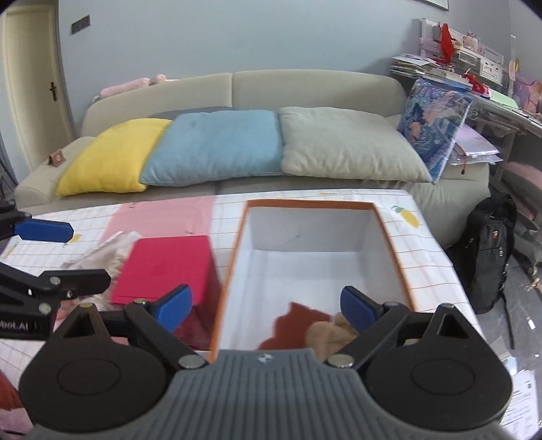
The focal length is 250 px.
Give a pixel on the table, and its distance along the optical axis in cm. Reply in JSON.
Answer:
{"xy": [430, 250], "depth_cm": 46.7}

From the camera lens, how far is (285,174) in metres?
0.70

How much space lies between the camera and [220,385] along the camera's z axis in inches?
1.76

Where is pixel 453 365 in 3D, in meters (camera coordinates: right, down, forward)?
(0.048, 0.035, 0.044)

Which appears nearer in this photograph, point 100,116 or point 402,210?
point 402,210

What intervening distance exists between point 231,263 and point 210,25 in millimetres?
1436

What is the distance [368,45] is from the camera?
113.2 cm

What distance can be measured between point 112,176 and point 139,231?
0.27 meters

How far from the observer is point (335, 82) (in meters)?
1.15

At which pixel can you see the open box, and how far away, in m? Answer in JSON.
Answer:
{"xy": [393, 250], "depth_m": 0.308}

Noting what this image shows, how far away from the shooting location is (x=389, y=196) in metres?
0.62

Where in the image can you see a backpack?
[488,250]

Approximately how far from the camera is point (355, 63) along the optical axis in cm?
121.3

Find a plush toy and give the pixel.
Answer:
(329,333)

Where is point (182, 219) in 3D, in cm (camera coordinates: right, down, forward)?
(-19.7, -1.9, 57.3)

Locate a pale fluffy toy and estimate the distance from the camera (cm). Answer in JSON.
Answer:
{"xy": [112, 250], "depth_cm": 37.3}

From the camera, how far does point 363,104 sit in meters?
1.17

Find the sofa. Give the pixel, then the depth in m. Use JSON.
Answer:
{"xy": [305, 88], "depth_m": 1.157}

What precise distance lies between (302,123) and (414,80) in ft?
3.25

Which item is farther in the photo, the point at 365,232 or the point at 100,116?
the point at 100,116

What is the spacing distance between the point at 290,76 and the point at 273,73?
0.302 ft

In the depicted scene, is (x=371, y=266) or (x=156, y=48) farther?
(x=156, y=48)

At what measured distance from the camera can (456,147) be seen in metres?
0.68
